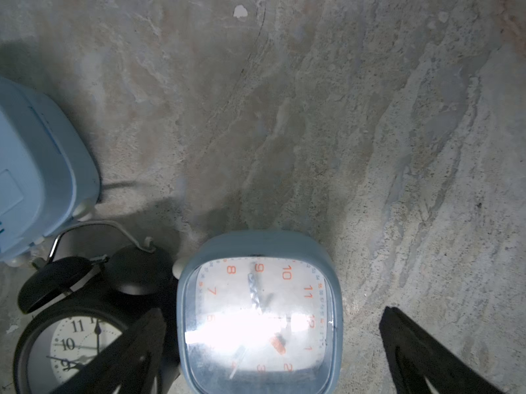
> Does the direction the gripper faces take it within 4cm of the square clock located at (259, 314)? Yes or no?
yes
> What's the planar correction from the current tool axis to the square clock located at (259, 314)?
left by 0.6cm, down by 2.5cm
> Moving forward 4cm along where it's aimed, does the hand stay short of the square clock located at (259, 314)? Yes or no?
no
